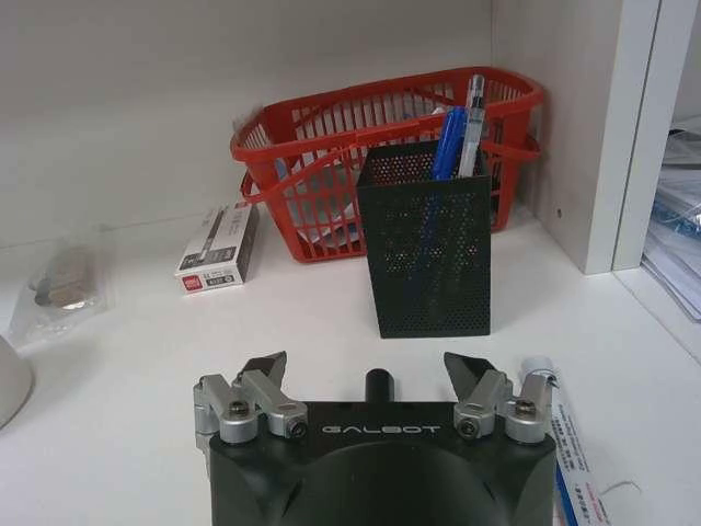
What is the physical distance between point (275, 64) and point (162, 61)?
4.70 inches

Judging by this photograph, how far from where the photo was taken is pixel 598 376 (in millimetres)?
235

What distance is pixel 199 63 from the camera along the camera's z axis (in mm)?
451

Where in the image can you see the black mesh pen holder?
(427, 258)

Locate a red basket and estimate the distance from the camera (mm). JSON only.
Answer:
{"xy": [330, 144], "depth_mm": 310}

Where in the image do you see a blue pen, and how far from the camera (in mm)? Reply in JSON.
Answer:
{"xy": [448, 145], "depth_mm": 263}

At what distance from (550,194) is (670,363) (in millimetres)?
161

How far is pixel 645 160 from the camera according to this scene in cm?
26.4

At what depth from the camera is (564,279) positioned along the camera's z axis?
1.015 ft

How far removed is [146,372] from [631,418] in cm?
29.9

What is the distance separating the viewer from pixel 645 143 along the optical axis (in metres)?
0.258

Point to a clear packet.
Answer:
[60,285]

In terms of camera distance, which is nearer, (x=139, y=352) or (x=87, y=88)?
(x=139, y=352)

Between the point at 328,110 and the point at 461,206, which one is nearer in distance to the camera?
the point at 461,206

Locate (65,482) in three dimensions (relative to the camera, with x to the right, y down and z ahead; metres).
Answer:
(-0.156, 0.120, 0.238)

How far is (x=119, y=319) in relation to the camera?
0.370m

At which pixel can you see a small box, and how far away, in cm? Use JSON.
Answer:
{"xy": [220, 247], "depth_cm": 40.2}

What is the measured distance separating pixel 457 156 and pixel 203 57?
12.67 inches

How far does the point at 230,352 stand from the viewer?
308mm

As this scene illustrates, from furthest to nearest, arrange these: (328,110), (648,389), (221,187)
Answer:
(221,187)
(328,110)
(648,389)

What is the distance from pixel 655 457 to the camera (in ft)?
0.635

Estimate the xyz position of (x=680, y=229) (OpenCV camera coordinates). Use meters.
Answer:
(0.233, -0.026, 0.295)
